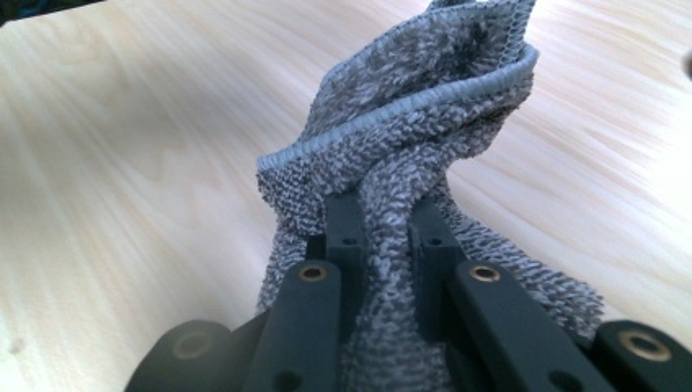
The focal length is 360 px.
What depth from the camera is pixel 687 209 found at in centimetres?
16.1

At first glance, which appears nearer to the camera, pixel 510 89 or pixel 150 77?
pixel 510 89

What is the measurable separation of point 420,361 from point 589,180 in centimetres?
14.8

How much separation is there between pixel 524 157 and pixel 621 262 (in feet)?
0.207

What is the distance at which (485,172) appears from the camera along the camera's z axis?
0.179 meters

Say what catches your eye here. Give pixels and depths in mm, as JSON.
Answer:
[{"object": "bunched grey cloth", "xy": [416, 123], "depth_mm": 92}]

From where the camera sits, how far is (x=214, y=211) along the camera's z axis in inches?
7.08

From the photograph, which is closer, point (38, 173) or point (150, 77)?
point (38, 173)

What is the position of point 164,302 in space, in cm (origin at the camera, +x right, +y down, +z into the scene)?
(-8.1, 4.8, 15.8)

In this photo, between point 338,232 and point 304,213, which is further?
point 304,213

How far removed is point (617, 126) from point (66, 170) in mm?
307

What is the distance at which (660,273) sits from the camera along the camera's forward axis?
0.148 m

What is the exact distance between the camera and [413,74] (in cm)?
9.7

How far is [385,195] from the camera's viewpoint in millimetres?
91

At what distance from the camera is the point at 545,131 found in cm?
18.9

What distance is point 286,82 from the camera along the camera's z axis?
22.3 centimetres

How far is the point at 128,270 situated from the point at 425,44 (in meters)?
0.163

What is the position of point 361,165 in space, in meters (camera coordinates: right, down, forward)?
(0.005, -0.008, 0.096)
